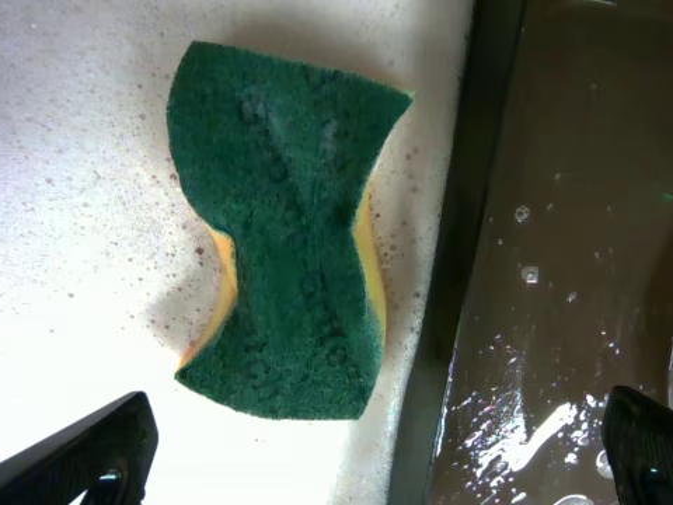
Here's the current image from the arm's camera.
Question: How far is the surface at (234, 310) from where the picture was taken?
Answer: Maybe 6 inches.

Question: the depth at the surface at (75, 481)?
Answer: 3 inches from the camera.

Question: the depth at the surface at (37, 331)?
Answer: It's about 7 inches away.

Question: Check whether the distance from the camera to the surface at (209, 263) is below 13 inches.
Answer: yes

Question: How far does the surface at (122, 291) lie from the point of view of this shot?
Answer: 7 inches, roughly.

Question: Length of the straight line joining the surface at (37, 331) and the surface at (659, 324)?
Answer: Close to 10 inches.

